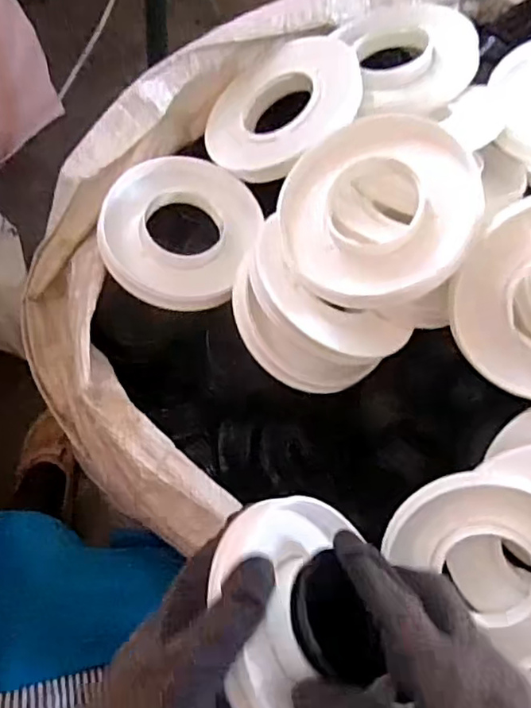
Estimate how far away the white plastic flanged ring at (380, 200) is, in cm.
40.9
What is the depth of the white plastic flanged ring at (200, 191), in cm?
48.0
